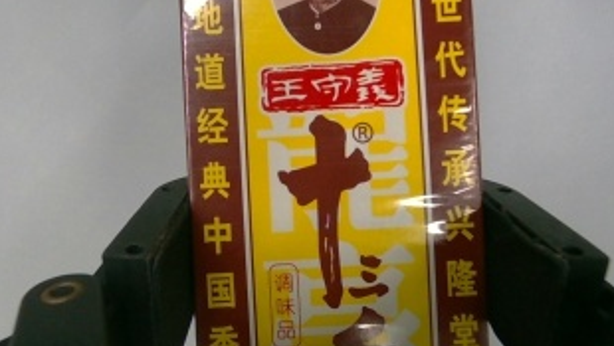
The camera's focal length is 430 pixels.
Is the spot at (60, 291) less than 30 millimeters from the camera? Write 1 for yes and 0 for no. 0
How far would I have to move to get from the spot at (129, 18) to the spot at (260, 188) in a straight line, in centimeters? Straight line: 14.3 centimeters.
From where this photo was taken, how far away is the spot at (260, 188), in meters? I'd say 0.078 meters.
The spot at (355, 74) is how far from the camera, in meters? It's about 0.079 meters away.
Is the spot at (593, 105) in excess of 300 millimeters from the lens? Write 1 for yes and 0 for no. 0
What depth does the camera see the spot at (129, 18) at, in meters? Around 0.182 meters.
